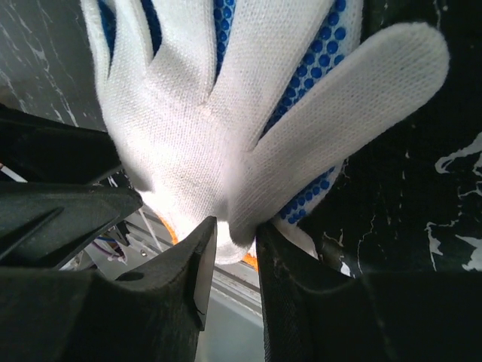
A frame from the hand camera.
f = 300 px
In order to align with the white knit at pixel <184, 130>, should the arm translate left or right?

left

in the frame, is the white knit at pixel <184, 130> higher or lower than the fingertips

higher

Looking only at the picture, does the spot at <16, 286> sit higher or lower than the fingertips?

lower

